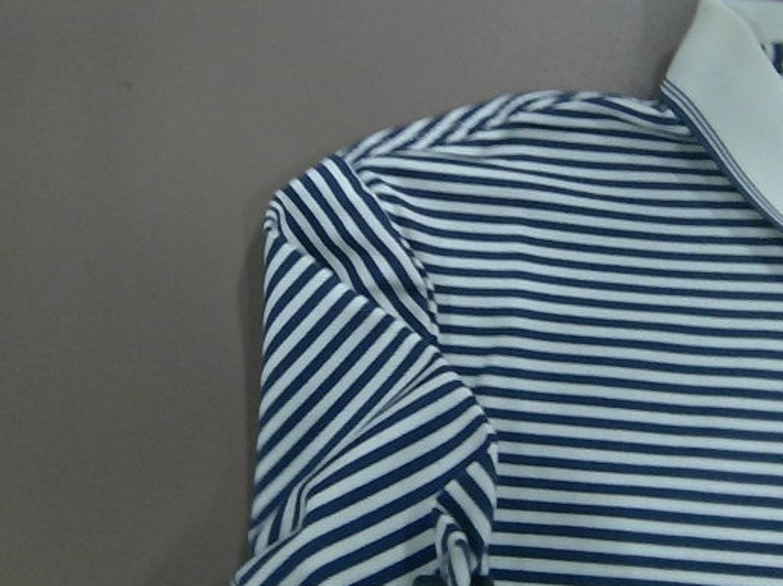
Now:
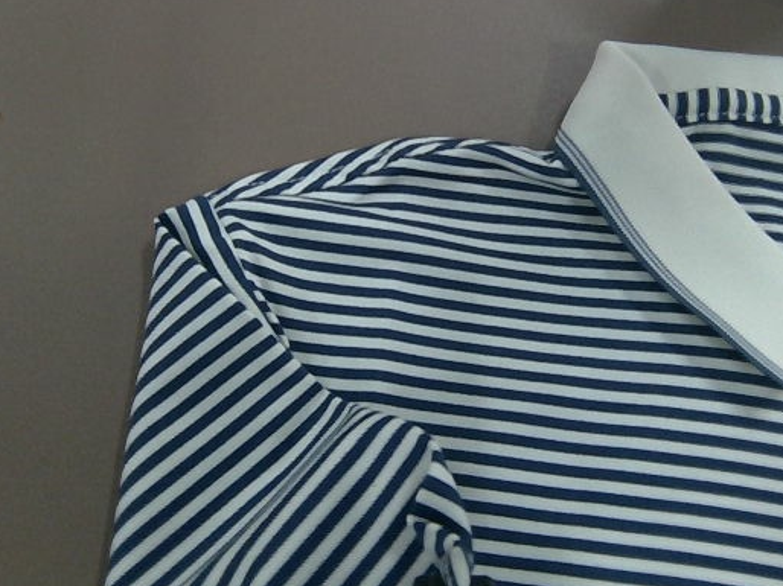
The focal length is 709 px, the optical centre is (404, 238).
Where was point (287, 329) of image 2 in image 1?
[429, 273]
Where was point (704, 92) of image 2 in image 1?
out of view
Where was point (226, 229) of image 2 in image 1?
[366, 183]
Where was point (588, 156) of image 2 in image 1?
[698, 104]
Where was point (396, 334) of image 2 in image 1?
[526, 274]
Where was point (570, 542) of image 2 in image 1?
[699, 454]
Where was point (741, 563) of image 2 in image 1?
out of view
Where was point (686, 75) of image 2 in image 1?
[782, 26]
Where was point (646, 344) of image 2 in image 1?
[753, 276]
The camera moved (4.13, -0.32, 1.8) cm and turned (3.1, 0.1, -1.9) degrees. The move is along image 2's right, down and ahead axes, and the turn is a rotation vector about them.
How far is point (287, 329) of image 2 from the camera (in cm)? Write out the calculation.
Match in image 1: (429, 273)
Lens distortion: small
With the camera's turn undone = (429, 273) rotated by (-3.1, -0.1, 1.9) degrees = (426, 312)
Parallax in x = 426 - 287 = 139 px
Pixels from centre = 426 - 404 = 22 px
Depth = (focal length · move right - pixels from centre · move ahead) / parallax = (709 · 4.13 - 22 · 1.8) / 139 = (2928.17 - 39.6) / 139 = 2888.57 / 139 = 20.8 cm
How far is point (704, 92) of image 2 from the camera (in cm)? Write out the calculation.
Match in image 1: out of view, so can't triangulate
Depth by eye ≈ 24.5 cm
